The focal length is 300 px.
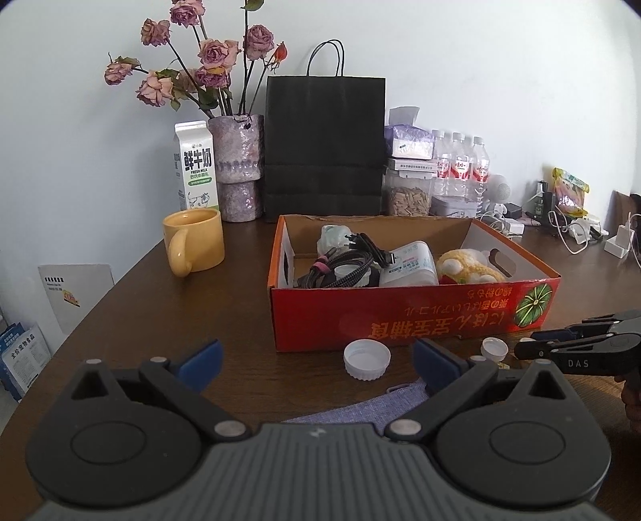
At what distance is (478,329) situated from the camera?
281 millimetres

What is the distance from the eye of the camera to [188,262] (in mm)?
410

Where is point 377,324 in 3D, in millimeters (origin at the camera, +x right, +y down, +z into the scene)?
(53, 51, 263)

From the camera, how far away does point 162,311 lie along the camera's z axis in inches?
13.08

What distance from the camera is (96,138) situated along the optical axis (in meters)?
0.632

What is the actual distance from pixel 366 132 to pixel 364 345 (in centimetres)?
47.6

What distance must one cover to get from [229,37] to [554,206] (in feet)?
3.395

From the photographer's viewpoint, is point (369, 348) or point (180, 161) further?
point (180, 161)

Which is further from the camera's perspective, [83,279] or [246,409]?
[83,279]

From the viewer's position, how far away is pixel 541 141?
675 millimetres

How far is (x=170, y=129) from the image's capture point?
649mm

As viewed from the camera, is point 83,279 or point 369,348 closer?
point 369,348

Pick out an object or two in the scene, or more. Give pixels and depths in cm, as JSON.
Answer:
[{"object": "purple cloth", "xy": [360, 408], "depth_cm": 21.1}, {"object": "red cardboard box", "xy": [412, 316], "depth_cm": 26.2}, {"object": "yellow mug", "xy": [194, 240], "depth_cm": 40.5}]

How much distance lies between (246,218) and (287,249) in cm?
29.3

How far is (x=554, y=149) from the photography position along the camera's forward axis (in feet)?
2.238

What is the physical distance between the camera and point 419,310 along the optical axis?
26.0 centimetres

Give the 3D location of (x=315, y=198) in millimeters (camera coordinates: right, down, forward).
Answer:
(-7, -148, 637)

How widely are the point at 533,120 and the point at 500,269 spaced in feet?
2.127
